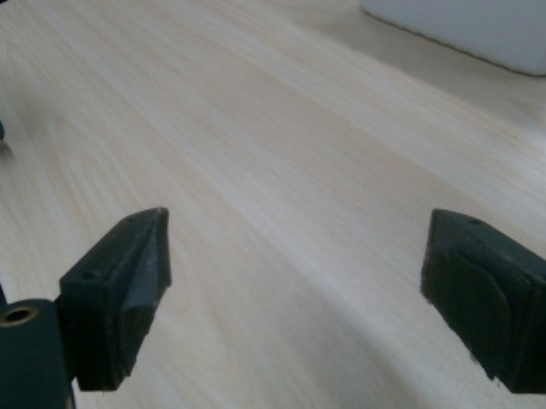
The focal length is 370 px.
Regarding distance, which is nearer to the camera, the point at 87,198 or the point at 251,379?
the point at 251,379

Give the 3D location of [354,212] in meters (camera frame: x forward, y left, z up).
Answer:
(0.174, -0.038, -0.004)

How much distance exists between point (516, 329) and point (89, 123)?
24.8 cm

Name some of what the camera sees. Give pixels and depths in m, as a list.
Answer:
- tub (497, 29): 0.203 m

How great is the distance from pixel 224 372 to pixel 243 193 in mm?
85

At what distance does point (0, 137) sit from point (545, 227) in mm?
292

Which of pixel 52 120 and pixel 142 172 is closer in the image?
pixel 142 172

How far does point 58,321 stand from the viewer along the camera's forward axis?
61 mm

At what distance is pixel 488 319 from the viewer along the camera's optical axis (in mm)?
76

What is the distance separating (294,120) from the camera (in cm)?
21.5

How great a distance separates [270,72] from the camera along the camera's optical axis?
244 mm

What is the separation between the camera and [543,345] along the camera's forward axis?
0.225 feet

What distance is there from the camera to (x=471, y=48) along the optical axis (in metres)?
0.22

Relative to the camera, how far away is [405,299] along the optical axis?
149 millimetres

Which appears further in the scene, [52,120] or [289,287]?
[52,120]

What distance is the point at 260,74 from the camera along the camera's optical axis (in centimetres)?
24.4

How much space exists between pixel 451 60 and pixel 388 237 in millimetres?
133

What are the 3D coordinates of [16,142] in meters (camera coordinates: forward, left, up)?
(0.237, 0.169, 0.041)
